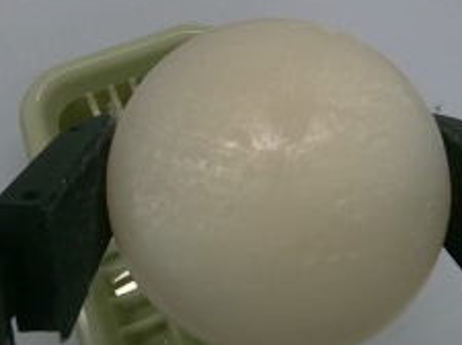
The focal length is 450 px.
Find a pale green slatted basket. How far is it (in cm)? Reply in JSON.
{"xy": [126, 335], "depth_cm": 13.5}
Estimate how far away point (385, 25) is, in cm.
21.9
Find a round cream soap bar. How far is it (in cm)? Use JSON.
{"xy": [278, 173], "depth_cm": 7.2}
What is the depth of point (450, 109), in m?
0.199
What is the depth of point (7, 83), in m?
0.197
